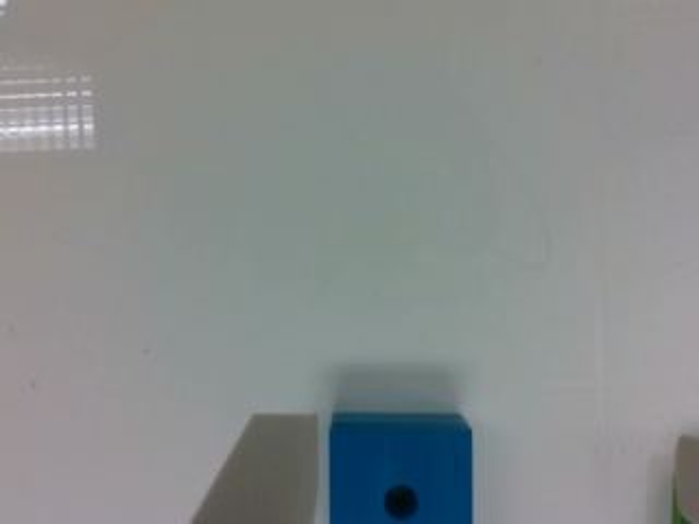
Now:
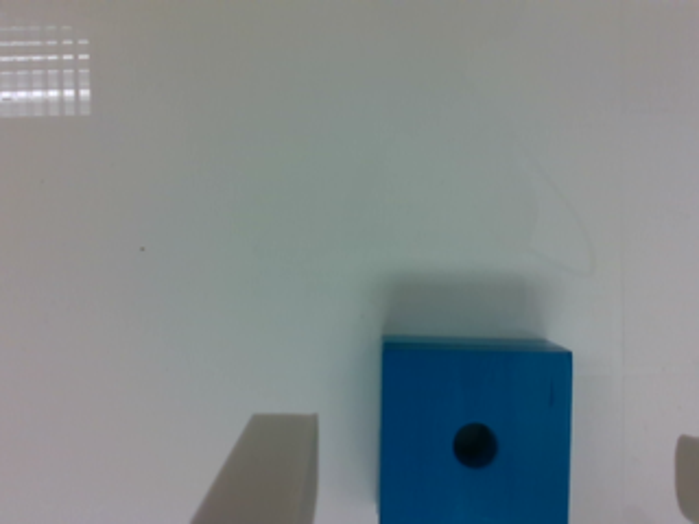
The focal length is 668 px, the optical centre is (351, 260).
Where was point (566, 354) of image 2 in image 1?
[468, 431]
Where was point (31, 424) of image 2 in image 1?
[64, 486]
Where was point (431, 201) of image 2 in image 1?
[370, 308]
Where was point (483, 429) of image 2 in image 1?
[407, 488]
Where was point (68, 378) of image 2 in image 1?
[92, 450]
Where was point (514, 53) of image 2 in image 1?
[430, 195]
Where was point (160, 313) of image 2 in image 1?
[162, 398]
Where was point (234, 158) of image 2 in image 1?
[217, 278]
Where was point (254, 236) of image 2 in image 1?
[233, 338]
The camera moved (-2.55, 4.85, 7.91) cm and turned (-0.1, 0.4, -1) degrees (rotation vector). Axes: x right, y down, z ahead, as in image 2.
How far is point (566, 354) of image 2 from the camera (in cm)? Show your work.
Match in image 1: (468, 431)
Lens distortion: small
Without the rotation = (468, 431) rotated by (0.1, -0.4, 1) degrees = (460, 432)
Shift in x = 460 - 566 = -106 px
Pixels from centre = 460 - 351 = 109 px
Depth = (focal length × move right - pixels from centre × move ahead) / shift = (668 × (-2.55) - 109 × 7.91) / (-106) = (-1703.4 - 862.19) / (-106) = -2565.59 / (-106) = 24.2 cm
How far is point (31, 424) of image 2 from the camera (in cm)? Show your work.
Match in image 1: (64, 486)
Lens distortion: small
Without the rotation = (64, 486) rotated by (0.1, -0.4, 1) degrees = (55, 480)
Shift in y = 480 - 424 = 56 px
Pixels from centre = 480 - 260 = 220 px
Depth = (focal length × move down - pixels from centre × move ahead) / shift = (668 × 4.85 - 220 × 7.91) / 56 = (3239.8 - 1740.2) / 56 = 1499.6 / 56 = 26.8 cm
